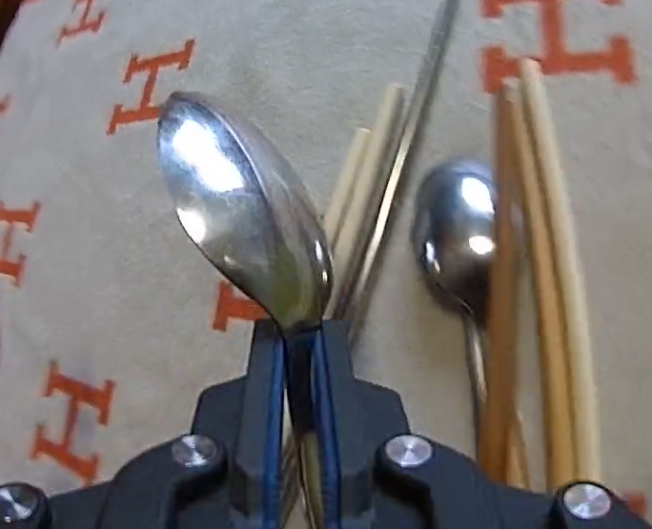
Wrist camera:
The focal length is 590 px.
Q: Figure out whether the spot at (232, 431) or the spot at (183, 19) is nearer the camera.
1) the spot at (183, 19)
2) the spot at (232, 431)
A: 2
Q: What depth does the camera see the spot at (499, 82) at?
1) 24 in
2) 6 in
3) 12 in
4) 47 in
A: 2
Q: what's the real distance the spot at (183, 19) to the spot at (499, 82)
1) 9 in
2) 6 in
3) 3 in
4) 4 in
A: 2
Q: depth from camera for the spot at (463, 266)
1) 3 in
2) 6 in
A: 2
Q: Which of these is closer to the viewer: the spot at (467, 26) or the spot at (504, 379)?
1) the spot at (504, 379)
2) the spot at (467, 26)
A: 1
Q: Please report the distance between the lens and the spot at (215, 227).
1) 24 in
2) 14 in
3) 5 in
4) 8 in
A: 3
